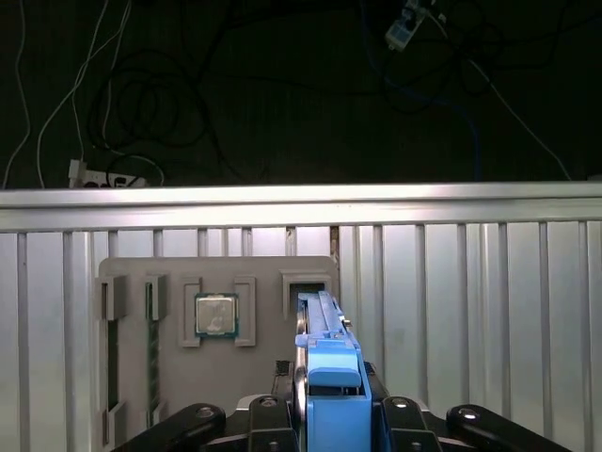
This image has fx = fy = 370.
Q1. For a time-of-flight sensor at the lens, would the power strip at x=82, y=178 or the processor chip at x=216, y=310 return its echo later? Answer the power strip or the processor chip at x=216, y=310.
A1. the power strip

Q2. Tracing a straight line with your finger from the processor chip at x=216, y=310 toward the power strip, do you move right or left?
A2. left

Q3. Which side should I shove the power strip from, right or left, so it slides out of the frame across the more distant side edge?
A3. left

